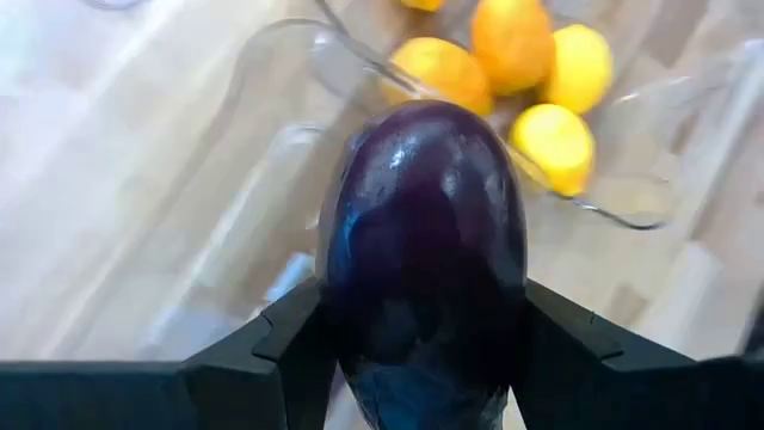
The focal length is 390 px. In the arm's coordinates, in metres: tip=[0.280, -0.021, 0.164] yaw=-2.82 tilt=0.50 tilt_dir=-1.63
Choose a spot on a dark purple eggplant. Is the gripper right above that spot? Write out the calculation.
Dark purple eggplant: pixel (424, 240)
Going straight down, the gripper lands at: (420, 285)
Error right in the image: about -0.010 m
Error up in the image: about 0.011 m
Image right, in the arm's axes = (cos(yaw), sin(yaw)) = (cos(-2.82), sin(-2.82)) = (-0.949, -0.316)
Image up, in the arm's axes = (-sin(yaw), cos(yaw)) = (0.316, -0.949)
Move = error right * image right + error up * image up = -0.010 * (-0.949, -0.316) + 0.011 * (0.316, -0.949) = (0.013, -0.007) m
New position = tip + move = (0.280, -0.021) + (0.013, -0.007) = (0.293, -0.028) m
Length of the move = sqrt(0.013^2 + (-0.007)^2) = 0.015 m
Lined up (within 0.02 m)? 0.015 < 0.02, so yes
